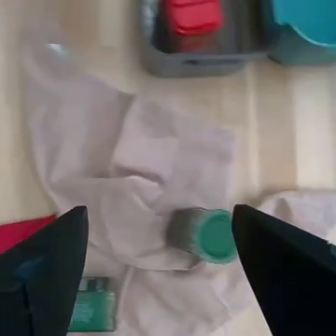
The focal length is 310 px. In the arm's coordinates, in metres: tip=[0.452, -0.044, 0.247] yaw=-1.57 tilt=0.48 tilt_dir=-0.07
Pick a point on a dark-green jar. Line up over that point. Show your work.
Dark-green jar: at (202, 234)
Spot straight below the gripper: (134, 211)
Error right in the picture ≈ 0.053 m
Error up in the picture ≈ -0.018 m
Picture right, in the arm's axes = (cos(yaw), sin(yaw)) = (cos(-1.57), sin(-1.57)) = (0.001, -1.000)
Picture up, in the arm's axes = (-sin(yaw), cos(yaw)) = (1.000, 0.001)
Move = error right × picture right + error up × picture up = 0.053 × (0.001, -1.000) + (-0.018) × (1.000, 0.001) = (-0.018, -0.053) m
Target = tip + move = (0.452, -0.044) + (-0.018, -0.053) = (0.434, -0.097) m
Length of the move = √((-0.018)² + (-0.053)²) = 0.056 m
Lined up before the move (within 0.02 m)? 0.056 ≥ 0.02, so no
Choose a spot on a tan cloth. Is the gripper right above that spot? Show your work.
Tan cloth: at (151, 159)
Spot straight below the gripper: (134, 211)
Error right in the picture ≈ 0.019 m
Error up in the picture ≈ 0.058 m
Picture right, in the arm's axes = (cos(yaw), sin(yaw)) = (cos(-1.57), sin(-1.57)) = (0.001, -1.000)
Picture up, in the arm's axes = (-sin(yaw), cos(yaw)) = (1.000, 0.001)
Move = error right × picture right + error up × picture up = 0.019 × (0.001, -1.000) + 0.058 × (1.000, 0.001) = (0.058, -0.019) m
Target = tip + move = (0.452, -0.044) + (0.058, -0.019) = (0.510, -0.063) m
Length of the move = √(0.058² + (-0.019)²) = 0.061 m
Lined up (within 0.02 m)? 0.061 ≥ 0.02, so no
